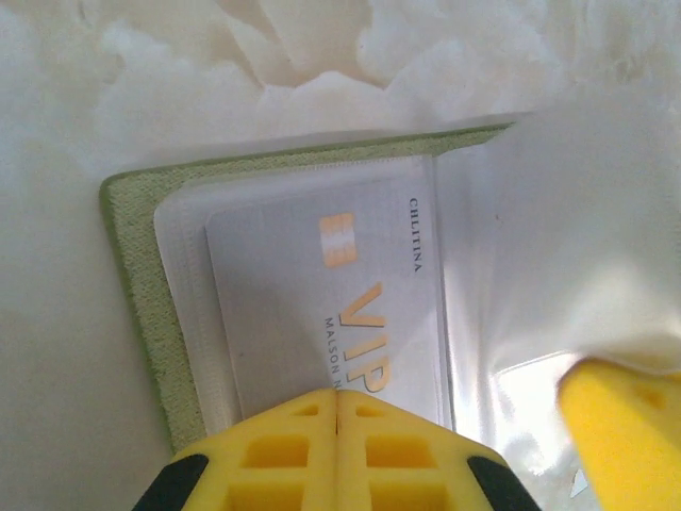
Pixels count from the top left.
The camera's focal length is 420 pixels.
The camera sees the card holder at (134, 278) at a depth of 0.078 meters.
From the viewpoint of this photo, the credit card at (318, 287) is 0.097 meters away.
The camera sees the surface at (122, 212) at a depth of 0.076 meters.
